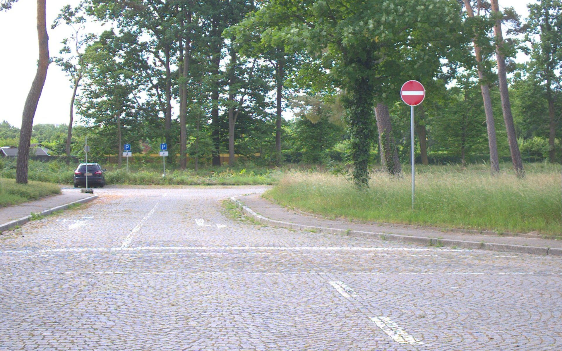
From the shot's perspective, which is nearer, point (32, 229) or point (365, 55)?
point (32, 229)

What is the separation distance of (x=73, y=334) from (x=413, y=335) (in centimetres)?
297

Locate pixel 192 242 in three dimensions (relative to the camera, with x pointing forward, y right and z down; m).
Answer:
(19.26, -1.67, 1.34)

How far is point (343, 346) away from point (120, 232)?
13585 mm

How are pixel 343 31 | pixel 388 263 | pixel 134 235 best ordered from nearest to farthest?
1. pixel 388 263
2. pixel 134 235
3. pixel 343 31

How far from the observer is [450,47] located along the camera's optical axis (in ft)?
87.9

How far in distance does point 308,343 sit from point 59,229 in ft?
48.3

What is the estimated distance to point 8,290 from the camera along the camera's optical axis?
11477 millimetres

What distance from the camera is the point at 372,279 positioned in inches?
513

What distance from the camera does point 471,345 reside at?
8344 millimetres

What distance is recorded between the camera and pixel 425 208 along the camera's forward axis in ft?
75.8

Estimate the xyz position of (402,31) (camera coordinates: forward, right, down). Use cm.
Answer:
(2731, 337, -380)

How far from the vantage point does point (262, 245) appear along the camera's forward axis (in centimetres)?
1855

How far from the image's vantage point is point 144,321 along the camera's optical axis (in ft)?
31.0

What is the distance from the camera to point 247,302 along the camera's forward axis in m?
10.8

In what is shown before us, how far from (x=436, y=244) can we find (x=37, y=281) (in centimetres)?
945

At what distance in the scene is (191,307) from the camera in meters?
10.4

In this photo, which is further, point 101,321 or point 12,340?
point 101,321

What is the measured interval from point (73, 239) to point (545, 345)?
1322 centimetres

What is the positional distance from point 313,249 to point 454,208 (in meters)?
5.58

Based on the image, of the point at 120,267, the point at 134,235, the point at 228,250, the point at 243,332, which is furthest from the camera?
the point at 134,235

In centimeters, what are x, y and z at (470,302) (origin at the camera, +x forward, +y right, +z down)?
(1105, 211, 142)

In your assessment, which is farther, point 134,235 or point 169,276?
point 134,235
